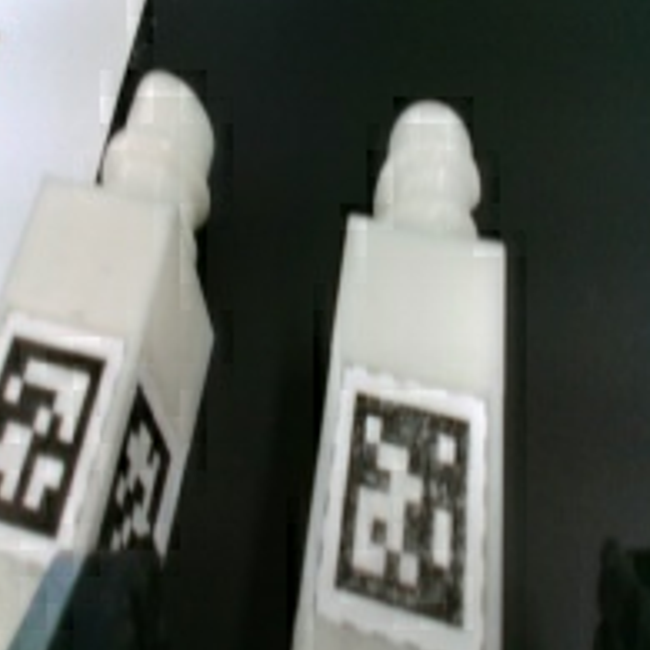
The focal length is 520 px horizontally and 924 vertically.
> From the camera, how far is point x=165, y=348 in inches?
The scene depth at point x=165, y=348 is 4.2 inches.
> Give the depth of point x=298, y=391 relative to the camera. [inches]
The camera sees point x=298, y=391 at a depth of 5.0 inches.
> Measure point x=68, y=455 to point x=25, y=195, straight line. [inches]
Measured point to point, point x=68, y=455 and point x=25, y=195 are 3.1 inches apart.
> How far is point x=165, y=348 from point x=391, y=261 in inches?
distance from point x=165, y=348 to point x=391, y=261 is roughly 1.8 inches
